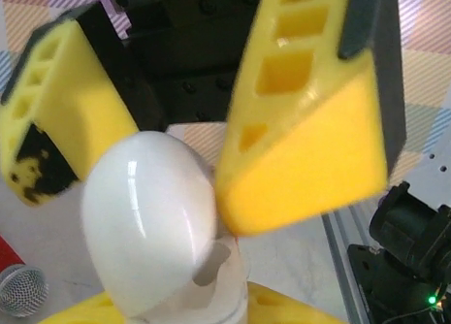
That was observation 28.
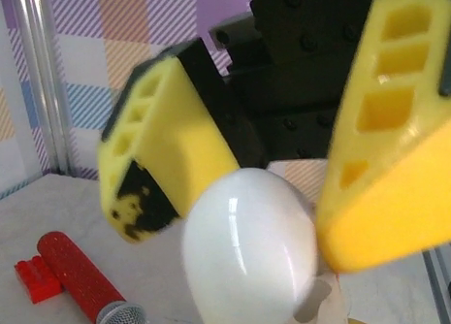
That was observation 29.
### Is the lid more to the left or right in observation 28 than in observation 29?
left

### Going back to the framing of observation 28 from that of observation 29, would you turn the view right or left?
right

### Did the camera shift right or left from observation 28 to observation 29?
left

